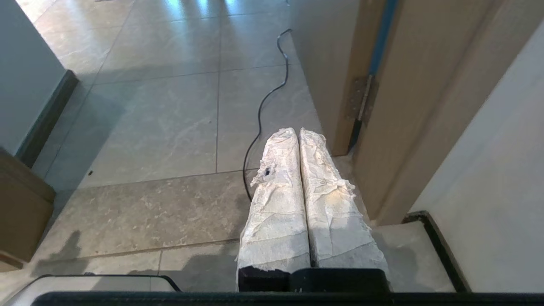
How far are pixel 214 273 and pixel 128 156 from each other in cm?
55.6

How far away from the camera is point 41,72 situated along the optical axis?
1105mm

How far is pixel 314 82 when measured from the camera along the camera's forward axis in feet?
3.590

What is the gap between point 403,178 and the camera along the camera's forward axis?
63.7 centimetres

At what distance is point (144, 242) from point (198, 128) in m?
0.472

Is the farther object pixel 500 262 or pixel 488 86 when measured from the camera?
pixel 500 262

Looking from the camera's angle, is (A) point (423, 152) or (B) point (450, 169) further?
(B) point (450, 169)

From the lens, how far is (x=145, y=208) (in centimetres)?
86.5

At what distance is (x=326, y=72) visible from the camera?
0.901 metres

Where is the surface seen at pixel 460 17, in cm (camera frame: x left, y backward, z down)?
(-27.1, -39.0, -19.4)

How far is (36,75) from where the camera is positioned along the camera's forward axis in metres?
1.083

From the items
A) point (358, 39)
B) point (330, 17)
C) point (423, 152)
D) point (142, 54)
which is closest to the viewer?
point (423, 152)

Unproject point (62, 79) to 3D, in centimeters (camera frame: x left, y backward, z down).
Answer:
(94.0, -122.4, -33.0)

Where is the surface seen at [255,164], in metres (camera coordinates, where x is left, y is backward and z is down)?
(0.059, -0.976, 0.040)

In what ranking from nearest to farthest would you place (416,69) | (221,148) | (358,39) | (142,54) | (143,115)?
(416,69) < (358,39) < (221,148) < (143,115) < (142,54)

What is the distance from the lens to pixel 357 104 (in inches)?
31.39

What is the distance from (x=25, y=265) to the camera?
75.8 centimetres

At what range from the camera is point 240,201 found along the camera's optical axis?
87.2 cm

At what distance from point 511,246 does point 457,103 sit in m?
0.331

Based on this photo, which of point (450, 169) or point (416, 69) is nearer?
point (416, 69)

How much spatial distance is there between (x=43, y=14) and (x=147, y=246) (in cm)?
201.8

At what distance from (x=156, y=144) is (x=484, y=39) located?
0.996 m

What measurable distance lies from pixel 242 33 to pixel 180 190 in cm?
106.4
